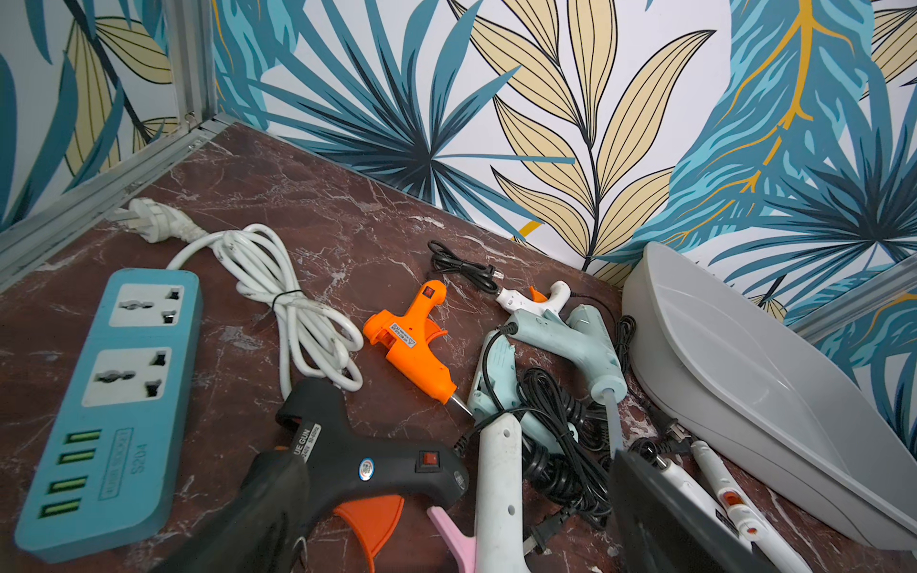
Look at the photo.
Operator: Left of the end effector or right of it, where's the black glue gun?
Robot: Left
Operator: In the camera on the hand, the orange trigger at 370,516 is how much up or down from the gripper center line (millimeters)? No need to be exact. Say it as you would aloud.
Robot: Down one hundred thirty-three millimetres
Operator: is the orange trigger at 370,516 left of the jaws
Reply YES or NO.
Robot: YES
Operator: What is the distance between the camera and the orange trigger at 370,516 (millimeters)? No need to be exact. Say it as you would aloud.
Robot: Two hundred ten millimetres
